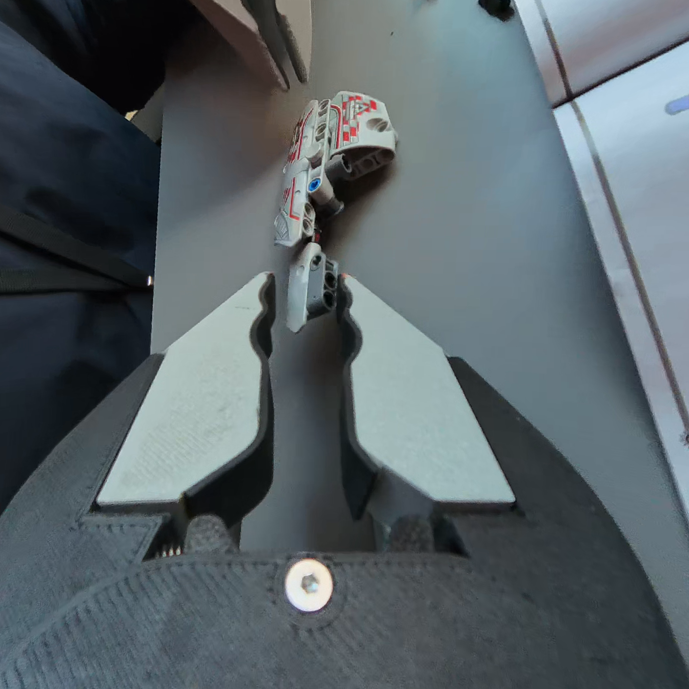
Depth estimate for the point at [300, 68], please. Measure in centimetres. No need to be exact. Roughly 16 centimetres from the viewpoint.
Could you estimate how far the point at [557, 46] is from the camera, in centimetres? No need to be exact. That's 11 centimetres.
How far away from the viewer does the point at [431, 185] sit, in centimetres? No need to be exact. 14 centimetres.
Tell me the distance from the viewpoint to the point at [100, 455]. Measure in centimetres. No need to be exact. It's 7 centimetres away.
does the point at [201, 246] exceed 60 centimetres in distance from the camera No
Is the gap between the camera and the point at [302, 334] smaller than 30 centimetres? Yes
